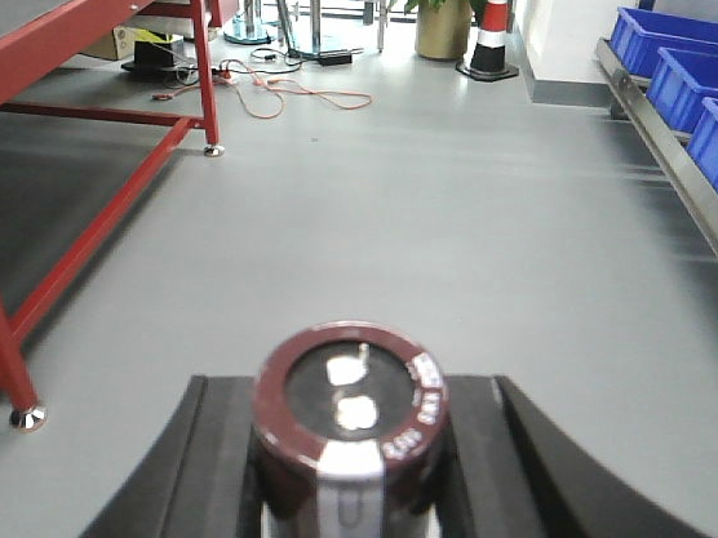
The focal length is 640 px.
is there a grey floor here
Answer in JSON. -> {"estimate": true}
Point to a shelf. Answer in JSON. -> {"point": [692, 204]}
Where in the image do you see a red-framed table, and how far from the camera (in metres)? Answer in JSON. -> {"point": [63, 31], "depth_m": 1.38}
Camera-to-spot at (x=443, y=62) range, in metres? Answer in JSON. -> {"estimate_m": 3.35}
What's the straight distance from the spot at (x=492, y=263) over to the spot at (x=568, y=158), in metres? Answer in JSON. -> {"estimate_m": 0.84}
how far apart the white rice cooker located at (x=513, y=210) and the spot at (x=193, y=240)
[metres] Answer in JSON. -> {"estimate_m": null}
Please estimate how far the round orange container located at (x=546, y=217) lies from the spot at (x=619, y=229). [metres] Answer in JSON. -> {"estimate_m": null}
